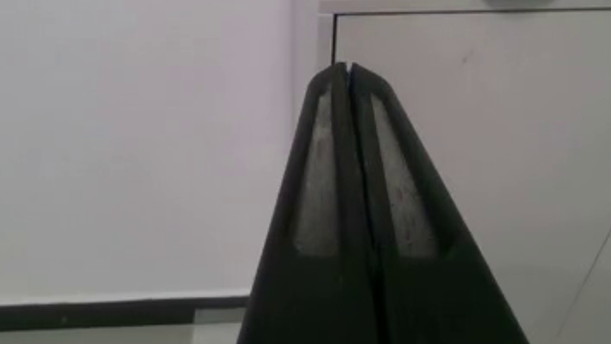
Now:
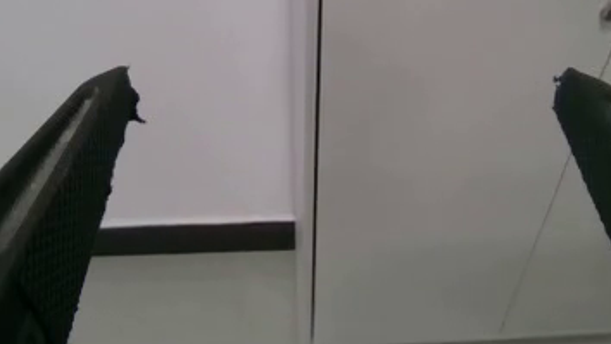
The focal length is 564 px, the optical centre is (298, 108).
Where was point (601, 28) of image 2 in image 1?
out of view
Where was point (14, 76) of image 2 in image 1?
[11, 166]
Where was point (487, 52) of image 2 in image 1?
[499, 205]
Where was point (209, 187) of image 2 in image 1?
[209, 266]
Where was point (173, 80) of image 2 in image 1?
[173, 169]
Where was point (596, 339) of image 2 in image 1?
out of view
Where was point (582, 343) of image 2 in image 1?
out of view
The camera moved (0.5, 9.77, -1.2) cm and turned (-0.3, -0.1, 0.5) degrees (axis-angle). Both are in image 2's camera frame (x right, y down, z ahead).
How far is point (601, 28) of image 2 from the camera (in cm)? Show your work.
In image 1: out of view, so can't triangulate
Depth by eye ~ 37.6 cm
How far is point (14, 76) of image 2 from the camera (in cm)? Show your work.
In image 1: (11, 166)
Lens distortion: small
Corrected for the turn = (11, 166) rotated by (0.3, 0.1, -0.5) degrees = (13, 165)
Disparity in y = 165 - 76 = 89 px
Pixels from centre = 165 - 108 = 57 px
Depth = (focal length * move down - pixels from centre * move ahead) / disparity = (564 * 9.77 - 57 * (-1.2)) / 89 = (5510.28 - (-68.4)) / 89 = 5578.68 / 89 = 62.7 cm
